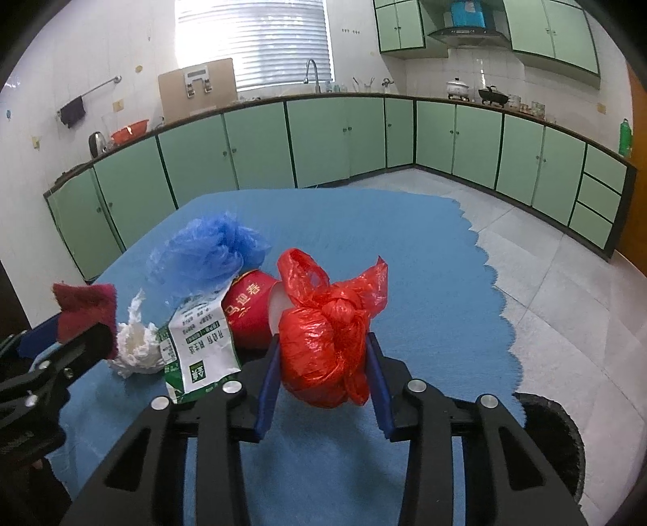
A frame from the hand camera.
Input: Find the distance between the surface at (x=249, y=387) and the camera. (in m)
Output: It's 0.077 m away.
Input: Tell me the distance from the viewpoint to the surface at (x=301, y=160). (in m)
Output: Roughly 1.631 m.
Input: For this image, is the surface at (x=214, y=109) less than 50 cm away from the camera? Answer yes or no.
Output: No.
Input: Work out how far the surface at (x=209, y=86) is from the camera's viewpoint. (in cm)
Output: Its depth is about 116.1 cm.
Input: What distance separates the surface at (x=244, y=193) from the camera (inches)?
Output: Estimated at 18.5 in.
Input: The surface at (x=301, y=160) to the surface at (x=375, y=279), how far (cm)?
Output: Somewhere around 172.3 cm.
